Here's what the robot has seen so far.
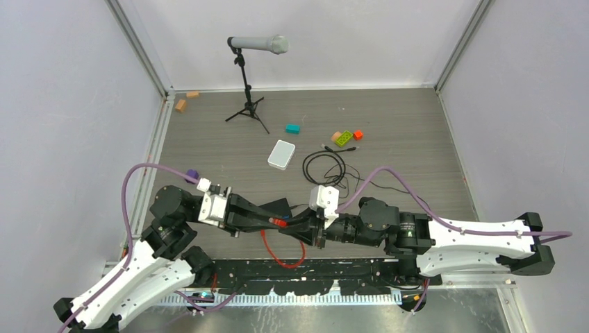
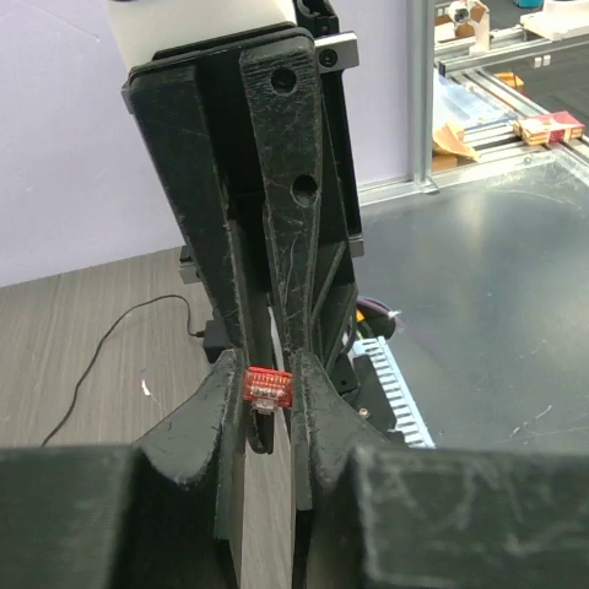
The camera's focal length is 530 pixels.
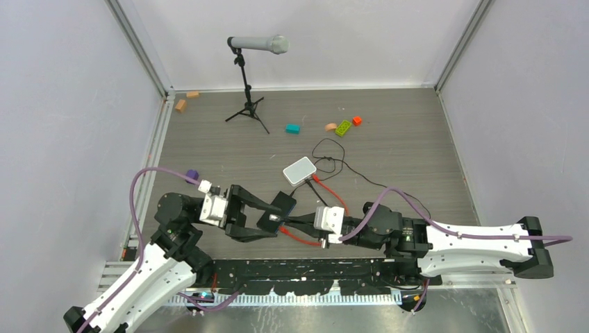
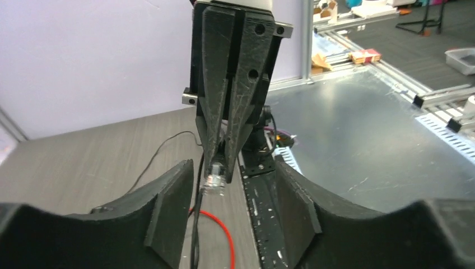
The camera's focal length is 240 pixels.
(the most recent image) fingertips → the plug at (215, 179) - 2 centimeters.
